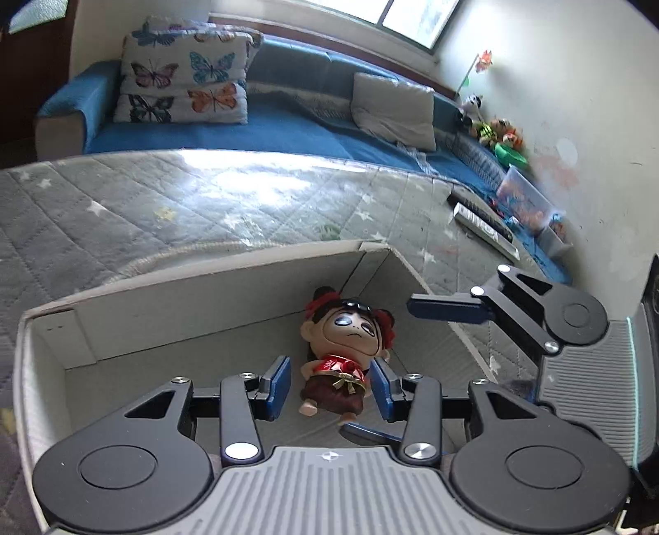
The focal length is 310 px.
Depth of the point at [468, 131] from the viewer, in m? Leave out the unit. 1.938
Judging by depth only, is the point at [125, 131] nearer to the viewer than the point at [346, 333]? nope
depth from camera for the point at [388, 515]
In m, please. Leave out the unit. 0.040
